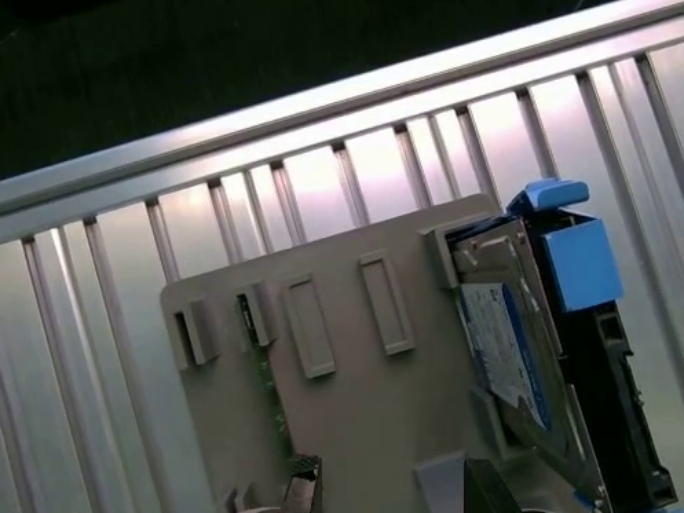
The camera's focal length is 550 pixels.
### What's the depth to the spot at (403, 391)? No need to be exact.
approx. 32 cm

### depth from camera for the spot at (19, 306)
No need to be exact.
approx. 33 cm

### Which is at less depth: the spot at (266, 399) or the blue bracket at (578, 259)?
the blue bracket at (578, 259)

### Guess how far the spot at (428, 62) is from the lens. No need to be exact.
approx. 33 cm

